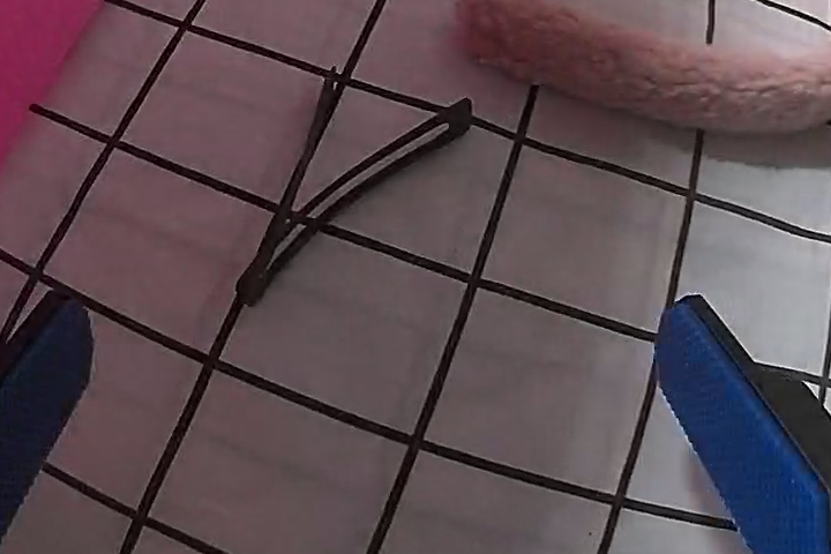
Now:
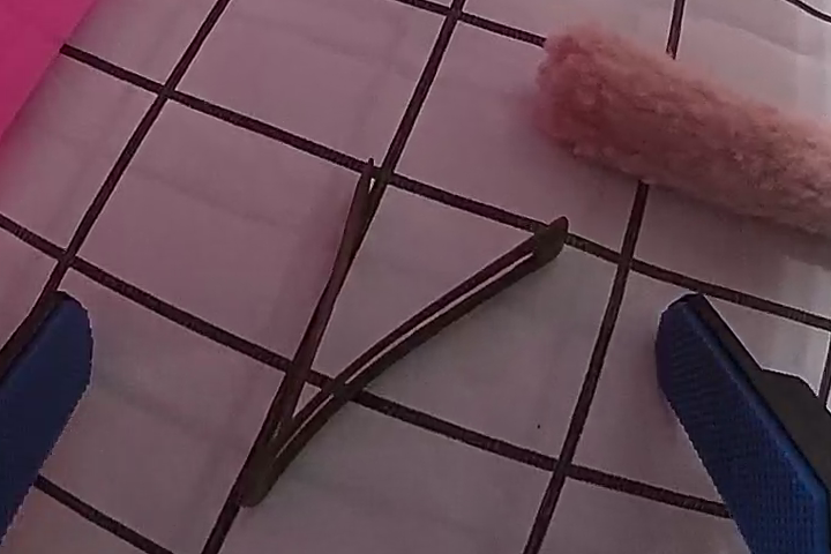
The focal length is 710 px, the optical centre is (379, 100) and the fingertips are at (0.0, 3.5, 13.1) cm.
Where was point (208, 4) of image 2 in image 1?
out of view
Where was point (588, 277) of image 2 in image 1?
[491, 147]
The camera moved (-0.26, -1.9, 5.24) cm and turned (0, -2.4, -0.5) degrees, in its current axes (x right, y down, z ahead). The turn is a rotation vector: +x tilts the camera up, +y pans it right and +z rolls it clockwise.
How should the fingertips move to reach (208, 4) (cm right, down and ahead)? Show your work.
Match in image 1: out of view, so can't triangulate
Depth by eye ≈ 14.9 cm
Right of the camera = (x - centre x) · depth / focal length = (208 - 379) · 14.9 / 710 = -3.6 cm
Down from the camera = (y - centre y) · depth / focal length = (4 - 100) · 14.9 / 710 = -2.0 cm
Offset = (right, down, depth) - fingertips = (-3.6, -2.0, 14.9) - (0.0, 3.5, 13.1) = (-3.6, -5.5, 1.8) cm
Between the fingers? no
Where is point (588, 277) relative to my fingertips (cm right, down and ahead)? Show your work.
Match in image 1: (491, 147)
Lens distortion: small
With the camera's turn undone = (491, 147) rotated by (0, 2.4, 0.5) degrees = (521, 148)
Parallax in y = 148 - 277 = -129 px
Pixels from centre = 148 - 100 = 48 px
Depth = (focal length · move down - pixels from centre · move ahead) / parallax = (710 · (-1.9) - 48 · 5.24) / (-129) = (-1349 - 251.52) / (-129) = -1600.52 / (-129) = 12.4 cm
Right of the camera ≈ 3.9 cm
Down from the camera ≈ 3.3 cm
Offset = (right, down, depth) - fingertips = (3.9, 3.3, 12.4) - (0.0, 3.5, 13.1) = (3.9, -0.2, -0.7) cm
Between the fingers? maybe
